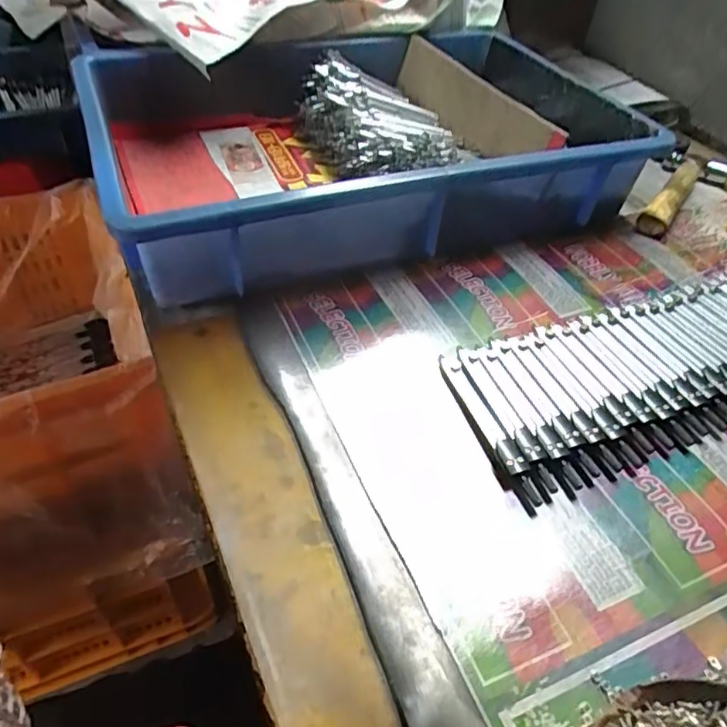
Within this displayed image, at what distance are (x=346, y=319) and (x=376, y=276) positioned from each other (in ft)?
0.167

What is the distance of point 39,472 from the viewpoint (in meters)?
0.553

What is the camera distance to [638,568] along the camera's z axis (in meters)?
0.283

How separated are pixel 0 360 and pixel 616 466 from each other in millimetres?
772

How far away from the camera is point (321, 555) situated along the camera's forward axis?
276 millimetres

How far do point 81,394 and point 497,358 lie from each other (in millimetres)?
365

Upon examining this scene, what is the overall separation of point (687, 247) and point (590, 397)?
229mm

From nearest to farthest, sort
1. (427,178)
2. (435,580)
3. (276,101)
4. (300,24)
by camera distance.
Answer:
(435,580), (427,178), (300,24), (276,101)

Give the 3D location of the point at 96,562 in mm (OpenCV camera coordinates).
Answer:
(-303, 225, 652)

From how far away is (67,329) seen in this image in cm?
80.0

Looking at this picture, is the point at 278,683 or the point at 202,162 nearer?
the point at 278,683

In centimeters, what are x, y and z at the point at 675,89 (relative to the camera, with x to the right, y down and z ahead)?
(35.5, -31.2, 65.5)

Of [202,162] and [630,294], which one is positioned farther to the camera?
[202,162]

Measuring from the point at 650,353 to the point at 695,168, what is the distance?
0.278m

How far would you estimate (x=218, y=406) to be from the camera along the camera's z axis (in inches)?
13.16

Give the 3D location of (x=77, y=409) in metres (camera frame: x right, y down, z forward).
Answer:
(-0.254, 0.041, 0.511)

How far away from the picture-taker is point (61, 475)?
0.561 m

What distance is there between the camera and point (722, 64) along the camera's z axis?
59.7 cm

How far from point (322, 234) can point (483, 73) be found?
0.363m

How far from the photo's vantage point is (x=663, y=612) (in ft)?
0.883

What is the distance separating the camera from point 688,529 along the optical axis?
11.79 inches

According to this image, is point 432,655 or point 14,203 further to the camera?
point 14,203

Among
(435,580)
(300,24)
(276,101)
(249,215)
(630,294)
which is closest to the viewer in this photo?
(435,580)
